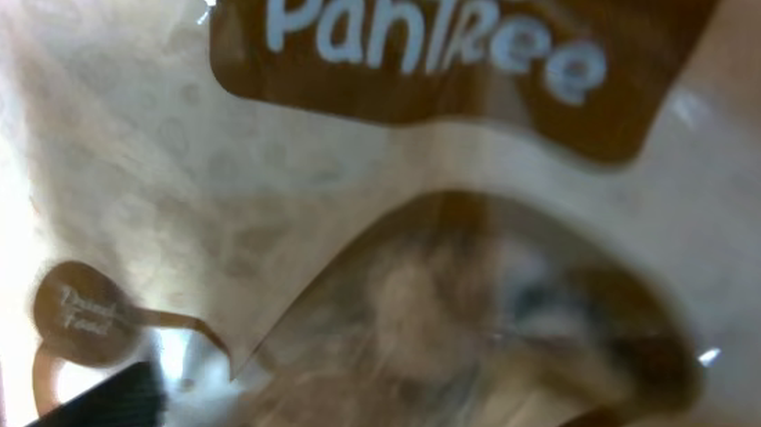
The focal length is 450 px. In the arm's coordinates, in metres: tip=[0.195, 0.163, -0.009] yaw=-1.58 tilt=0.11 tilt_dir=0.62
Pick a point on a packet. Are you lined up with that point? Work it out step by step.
Packet: at (538, 241)
Where the gripper would land: (336, 384)
Offset right in the picture ~ 0.041 m
Offset up in the picture ~ 0.031 m
Picture right, in the arm's axes = (cos(yaw), sin(yaw)) = (cos(-1.58), sin(-1.58)) = (-0.009, -1.000)
Picture up, in the arm's axes = (-sin(yaw), cos(yaw)) = (1.000, -0.009)
Move = offset right * picture right + offset up * picture up = 0.041 * (-0.009, -1.000) + 0.031 * (1.000, -0.009) = (0.031, -0.041) m
Goal = tip + move = (0.195, 0.163) + (0.031, -0.041) = (0.226, 0.122) m
Length of the move = sqrt(0.031**2 + (-0.041)**2) = 0.051 m
Lined up (within 0.02 m)? 0.051 >= 0.02, so no
